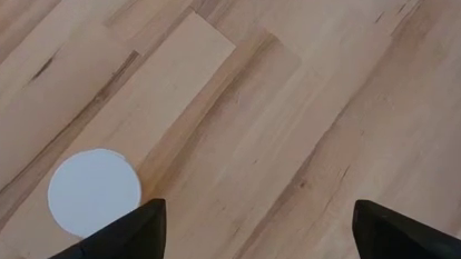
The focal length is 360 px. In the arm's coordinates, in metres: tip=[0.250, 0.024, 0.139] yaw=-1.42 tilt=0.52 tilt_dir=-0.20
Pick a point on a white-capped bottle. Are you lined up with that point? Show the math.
White-capped bottle: pixel (95, 190)
Spot straight below the gripper: (207, 211)
Gap right in the picture: about -0.065 m
Gap up in the picture: about 0.012 m
Picture right, in the arm's axes = (cos(yaw), sin(yaw)) = (cos(-1.42), sin(-1.42)) = (0.150, -0.989)
Picture up, in the arm's axes = (-sin(yaw), cos(yaw)) = (0.989, 0.150)
Move = gap right * picture right + gap up * picture up = -0.065 * (0.150, -0.989) + 0.012 * (0.989, 0.150) = (0.002, 0.066) m
New position = tip + move = (0.250, 0.024) + (0.002, 0.066) = (0.252, 0.090) m
Distance to move = sqrt(0.002^2 + 0.066^2) = 0.066 m
Lined up (within 0.02 m)? 0.066 >= 0.02, so no
